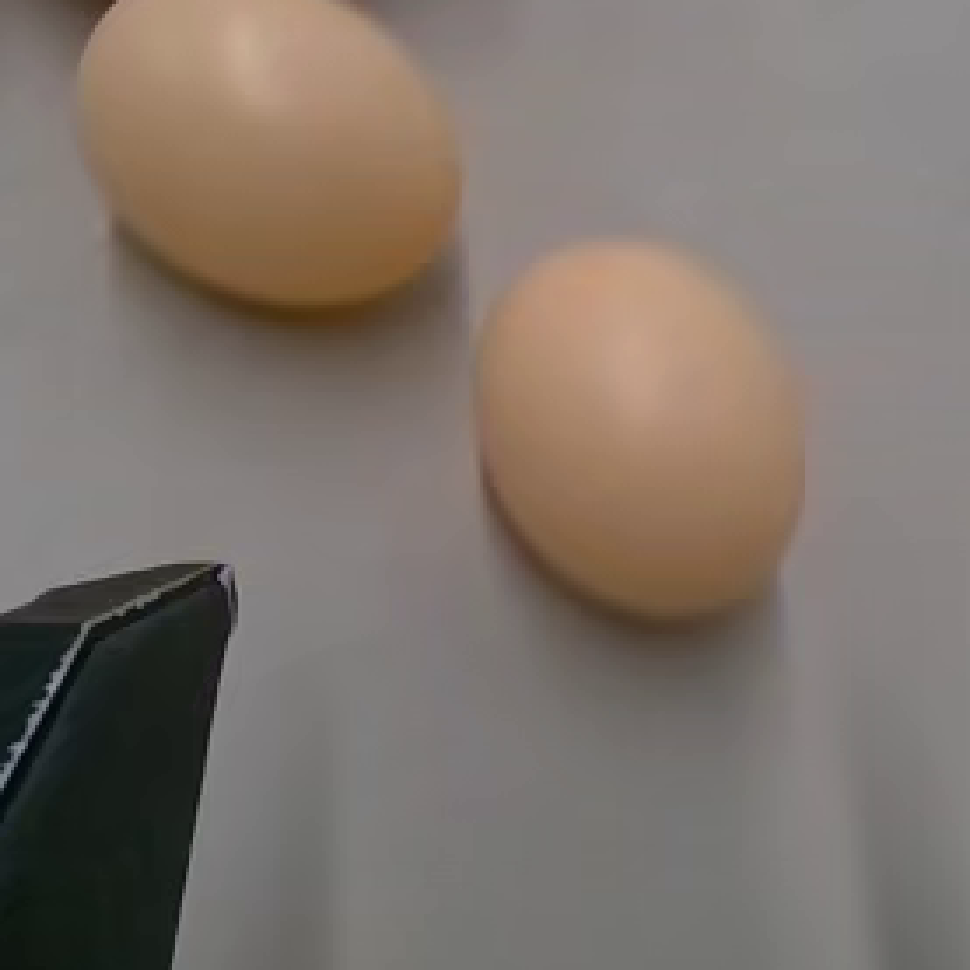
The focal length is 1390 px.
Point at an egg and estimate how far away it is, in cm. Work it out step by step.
Pixel: (639, 411)
Edges: (640, 243), (640, 618)
Apparent span = 618 − 243 = 375 px
Real span ≈ 4.5 cm
Depth = focal length × real span ÷ apparent span = 1390 × 4.5 ÷ 375 = 16.7 cm
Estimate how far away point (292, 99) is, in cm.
15.3
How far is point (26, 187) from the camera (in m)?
0.177
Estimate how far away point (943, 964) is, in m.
0.170
